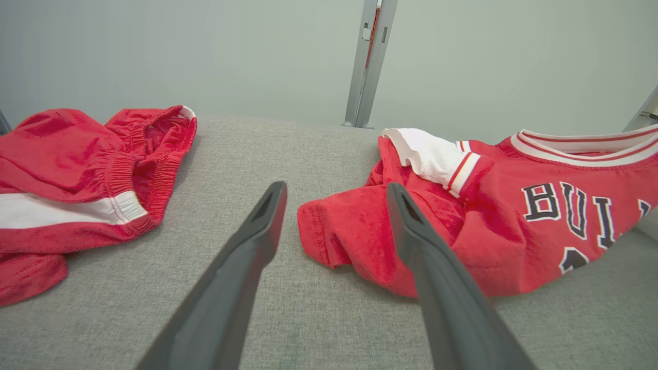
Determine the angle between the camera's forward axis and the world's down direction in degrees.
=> 50°
